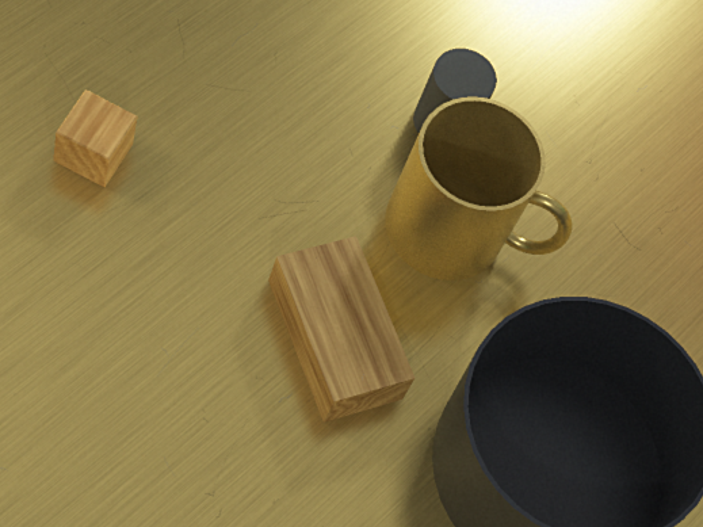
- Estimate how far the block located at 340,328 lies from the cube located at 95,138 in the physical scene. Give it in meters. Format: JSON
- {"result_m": 0.21}
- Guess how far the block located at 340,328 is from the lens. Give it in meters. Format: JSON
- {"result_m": 1.18}
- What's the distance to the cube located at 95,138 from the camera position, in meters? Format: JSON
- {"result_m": 1.20}
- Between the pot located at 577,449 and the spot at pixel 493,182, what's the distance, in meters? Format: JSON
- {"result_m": 0.20}
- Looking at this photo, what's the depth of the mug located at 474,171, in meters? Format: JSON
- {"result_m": 1.28}
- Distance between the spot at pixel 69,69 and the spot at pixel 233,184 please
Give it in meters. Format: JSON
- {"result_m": 0.15}
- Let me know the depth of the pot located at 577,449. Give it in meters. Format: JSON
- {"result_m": 1.21}
